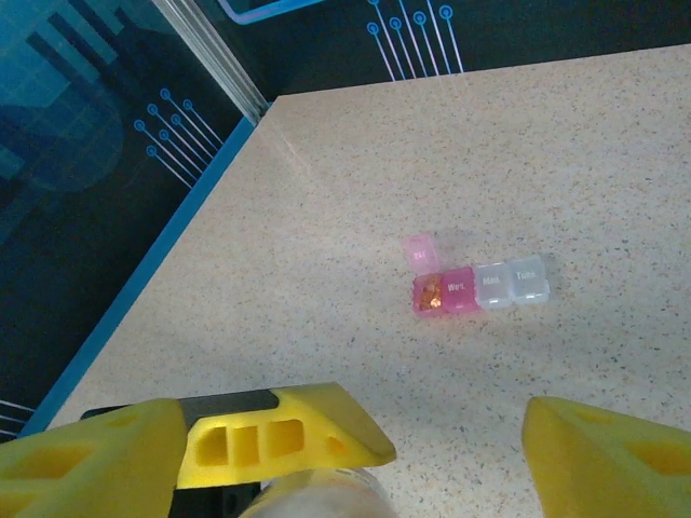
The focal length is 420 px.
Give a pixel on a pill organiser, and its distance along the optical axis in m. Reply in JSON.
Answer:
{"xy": [476, 288], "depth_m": 0.366}

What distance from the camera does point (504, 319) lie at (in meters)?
0.36

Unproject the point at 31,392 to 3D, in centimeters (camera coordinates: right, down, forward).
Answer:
(-46.5, 19.0, 61.6)

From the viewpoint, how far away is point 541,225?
1.302ft

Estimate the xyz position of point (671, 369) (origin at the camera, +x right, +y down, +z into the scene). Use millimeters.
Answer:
(224, 74, 290)

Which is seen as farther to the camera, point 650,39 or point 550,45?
point 550,45

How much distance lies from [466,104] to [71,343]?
2.219 feet

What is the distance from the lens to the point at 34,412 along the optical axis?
620 mm

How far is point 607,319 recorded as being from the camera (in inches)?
12.82

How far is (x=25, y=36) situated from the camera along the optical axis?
1.811 feet

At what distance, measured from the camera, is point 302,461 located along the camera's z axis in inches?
4.79

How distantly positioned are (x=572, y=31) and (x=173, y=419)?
566mm

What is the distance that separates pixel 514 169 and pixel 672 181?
5.39 inches

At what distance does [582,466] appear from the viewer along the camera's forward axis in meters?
0.07

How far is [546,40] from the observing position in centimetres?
49.3

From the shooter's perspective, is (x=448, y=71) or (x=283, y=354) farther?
(x=448, y=71)

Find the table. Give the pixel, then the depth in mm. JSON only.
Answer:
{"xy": [540, 141], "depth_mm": 451}

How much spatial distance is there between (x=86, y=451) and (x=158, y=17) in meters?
0.80
